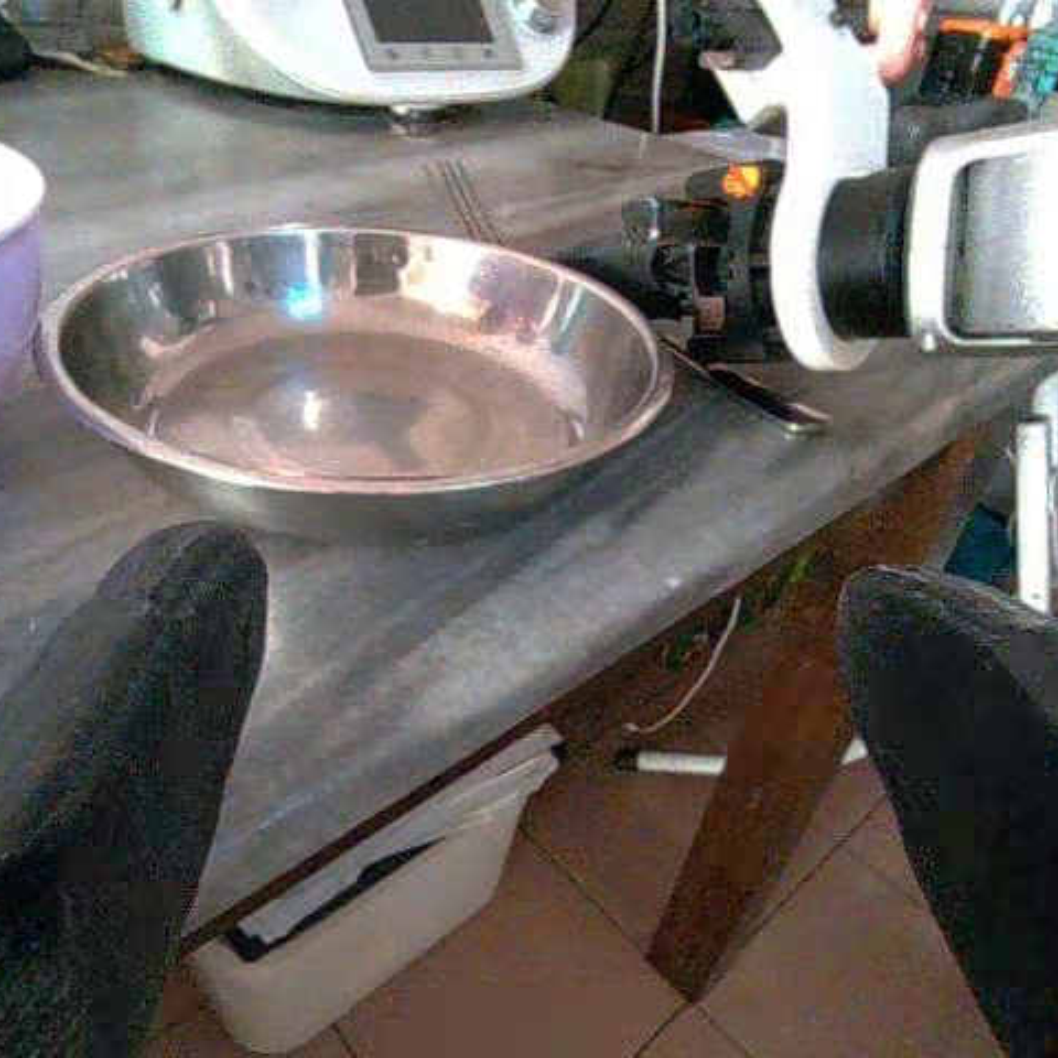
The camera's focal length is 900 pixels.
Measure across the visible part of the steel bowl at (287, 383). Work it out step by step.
Actual size: about 14.7 cm
Edge pixels: (49, 383), (671, 383)
Apparent size = 671 - 49 = 622 px
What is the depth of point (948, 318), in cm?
23.1
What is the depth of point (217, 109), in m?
0.546
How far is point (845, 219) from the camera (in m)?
0.244
